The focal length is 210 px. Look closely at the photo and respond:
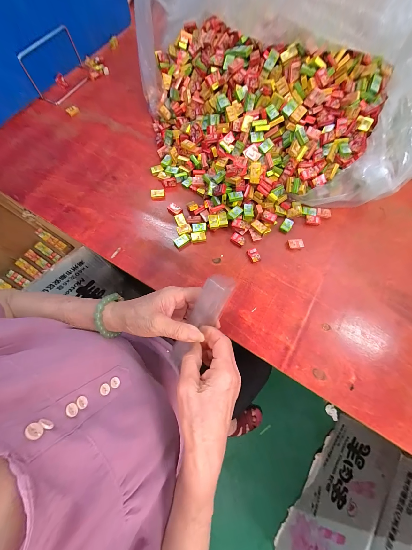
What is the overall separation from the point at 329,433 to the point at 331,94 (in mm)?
1107

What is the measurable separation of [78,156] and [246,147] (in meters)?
0.360

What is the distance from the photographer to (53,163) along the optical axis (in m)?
0.440

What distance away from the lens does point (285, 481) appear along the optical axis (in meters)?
0.781

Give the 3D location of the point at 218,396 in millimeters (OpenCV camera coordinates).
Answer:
(13, 124, 211)

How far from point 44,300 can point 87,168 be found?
0.296 m

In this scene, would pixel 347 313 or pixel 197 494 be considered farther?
pixel 347 313

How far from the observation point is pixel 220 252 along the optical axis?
1.199 feet

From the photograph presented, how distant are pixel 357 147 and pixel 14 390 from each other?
0.556 metres

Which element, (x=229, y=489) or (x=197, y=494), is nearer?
(x=197, y=494)

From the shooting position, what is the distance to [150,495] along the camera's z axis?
203 millimetres

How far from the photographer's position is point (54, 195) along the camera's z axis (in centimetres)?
40.8

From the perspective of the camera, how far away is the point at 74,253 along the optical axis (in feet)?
1.430

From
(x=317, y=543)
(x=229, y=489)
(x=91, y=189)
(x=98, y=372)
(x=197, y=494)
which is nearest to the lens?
(x=197, y=494)

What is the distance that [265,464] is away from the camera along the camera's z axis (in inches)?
31.61

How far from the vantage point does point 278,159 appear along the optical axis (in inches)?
14.77

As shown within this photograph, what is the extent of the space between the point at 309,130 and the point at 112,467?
53.6cm

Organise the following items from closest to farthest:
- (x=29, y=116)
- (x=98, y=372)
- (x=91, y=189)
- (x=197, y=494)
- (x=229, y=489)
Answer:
(x=197, y=494) < (x=98, y=372) < (x=91, y=189) < (x=29, y=116) < (x=229, y=489)

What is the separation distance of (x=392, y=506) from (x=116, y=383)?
76.7 cm

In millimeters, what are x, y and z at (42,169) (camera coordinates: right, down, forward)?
(-342, -221, 431)

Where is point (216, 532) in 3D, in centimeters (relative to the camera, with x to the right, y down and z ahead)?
(3.9, 97.4, 78.0)

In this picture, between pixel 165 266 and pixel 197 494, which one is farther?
pixel 165 266

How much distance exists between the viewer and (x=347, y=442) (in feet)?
2.471
